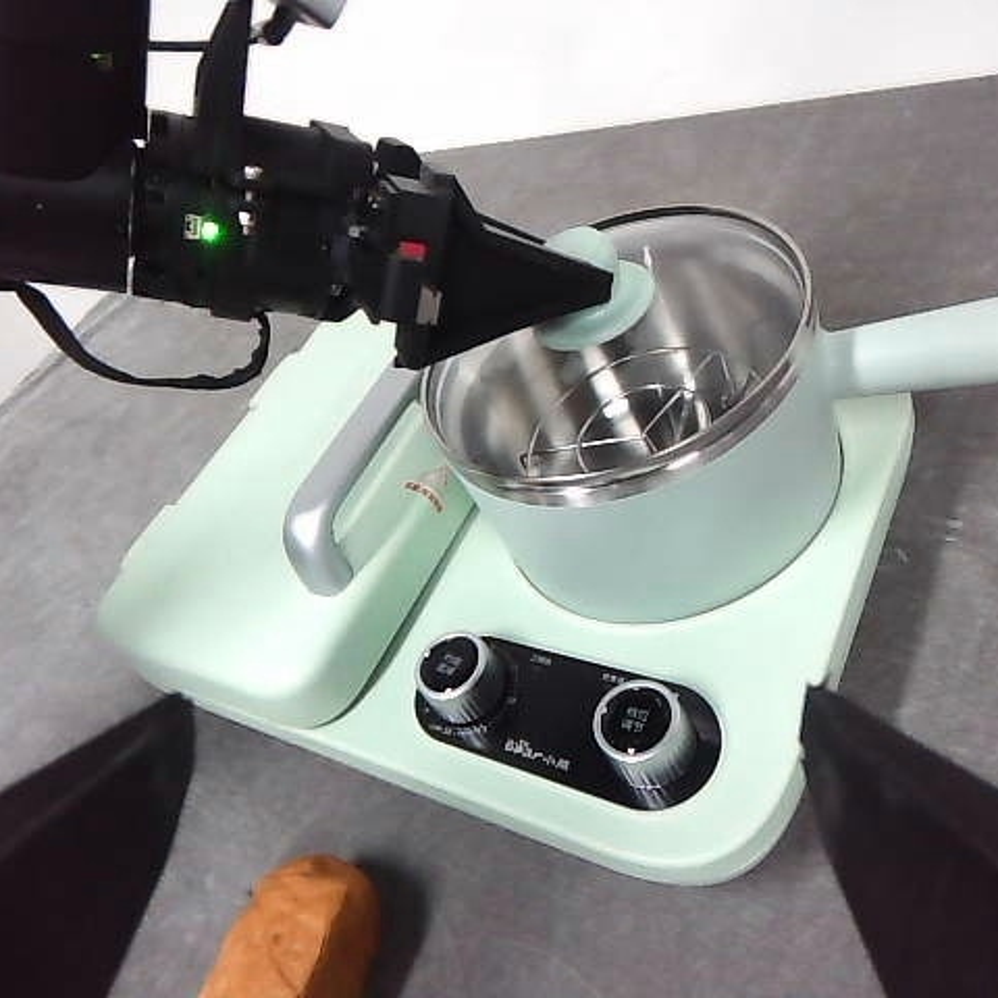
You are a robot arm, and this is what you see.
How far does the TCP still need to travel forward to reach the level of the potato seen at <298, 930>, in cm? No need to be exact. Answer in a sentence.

Looking down the gripper's axis, the fingertips are behind the potato seen at <298, 930> by 17 centimetres.

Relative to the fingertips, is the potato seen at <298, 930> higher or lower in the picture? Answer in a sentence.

In the picture, the potato seen at <298, 930> appears lower than the fingertips.

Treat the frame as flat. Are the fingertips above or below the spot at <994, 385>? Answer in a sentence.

In the frame, the fingertips are below the spot at <994, 385>.

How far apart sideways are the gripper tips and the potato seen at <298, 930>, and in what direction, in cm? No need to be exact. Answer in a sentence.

To line the gripper up with the potato seen at <298, 930>, it needs to move 8 centimetres left.

